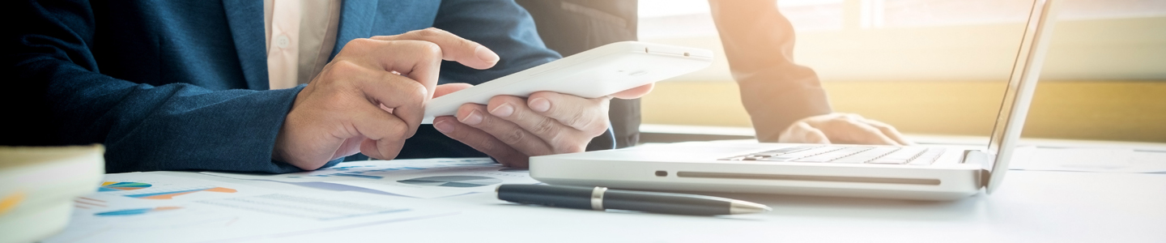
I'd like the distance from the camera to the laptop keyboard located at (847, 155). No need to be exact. roughly 48 cm
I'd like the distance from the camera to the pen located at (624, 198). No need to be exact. roughly 34 cm
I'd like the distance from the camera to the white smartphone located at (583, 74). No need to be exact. roughly 45 cm
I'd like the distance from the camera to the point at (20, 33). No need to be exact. roughly 67 cm
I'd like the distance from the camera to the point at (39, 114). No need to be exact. roughly 62 cm
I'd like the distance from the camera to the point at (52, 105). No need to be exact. roughly 60 cm
